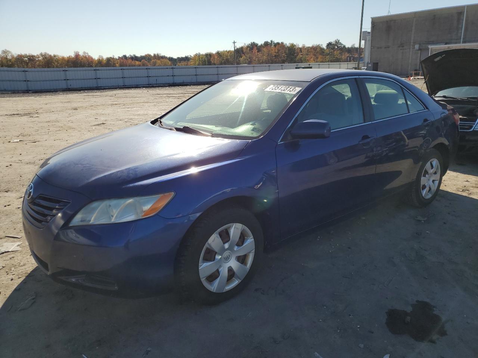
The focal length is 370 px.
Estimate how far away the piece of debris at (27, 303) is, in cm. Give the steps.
Edges: (18, 310), (35, 295)
True span ≈ 18.5 cm
Span in the image = √((35 − 18)² + (310 − 295)²) = 23 px
Depth = focal length × true span / span in the image = 370 × 18.5 / 23 = 297.6 cm
